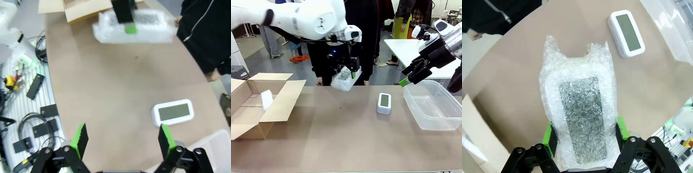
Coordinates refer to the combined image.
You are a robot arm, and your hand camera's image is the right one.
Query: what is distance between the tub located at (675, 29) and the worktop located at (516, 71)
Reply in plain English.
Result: Close to 494 millimeters.
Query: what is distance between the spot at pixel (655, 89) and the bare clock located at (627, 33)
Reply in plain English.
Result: Close to 219 millimeters.
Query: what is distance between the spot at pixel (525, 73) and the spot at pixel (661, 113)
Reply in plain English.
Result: Close to 499 millimeters.
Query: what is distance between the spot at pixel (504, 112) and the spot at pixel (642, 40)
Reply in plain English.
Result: Close to 491 millimeters.
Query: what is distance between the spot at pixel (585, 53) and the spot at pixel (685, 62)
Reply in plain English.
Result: Close to 411 millimeters.
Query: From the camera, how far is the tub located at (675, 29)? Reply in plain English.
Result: 270 millimeters, roughly.
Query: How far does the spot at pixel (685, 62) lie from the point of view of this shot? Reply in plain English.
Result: 388 millimeters.
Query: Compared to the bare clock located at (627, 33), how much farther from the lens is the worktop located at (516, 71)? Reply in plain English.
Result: That's about 51 millimeters.
